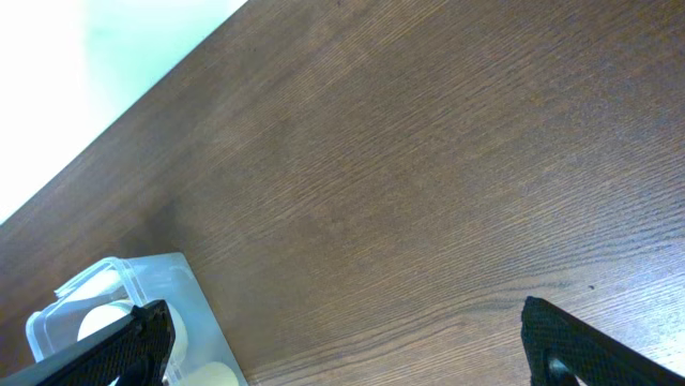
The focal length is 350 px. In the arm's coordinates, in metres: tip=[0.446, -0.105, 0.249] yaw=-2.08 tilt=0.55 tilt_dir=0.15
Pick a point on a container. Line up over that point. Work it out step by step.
Container: at (139, 280)
Where the gripper would land: (433, 228)
Offset right in the picture ≈ -0.291 m
Offset up in the picture ≈ -0.062 m
Picture right, in the arm's axes = (cos(yaw), sin(yaw)) = (cos(-2.08), sin(-2.08)) = (-0.487, -0.873)
Picture up, in the arm's axes = (-sin(yaw), cos(yaw)) = (0.873, -0.487)
Move = offset right * picture right + offset up * picture up = -0.291 * (-0.487, -0.873) + (-0.062) * (0.873, -0.487) = (0.088, 0.284) m
New position = tip + move = (0.446, -0.105) + (0.088, 0.284) = (0.534, 0.179) m
Distance to move = sqrt(0.088^2 + 0.284^2) = 0.297 m
Lined up before moving (within 0.02 m)? 0.297 >= 0.02, so no
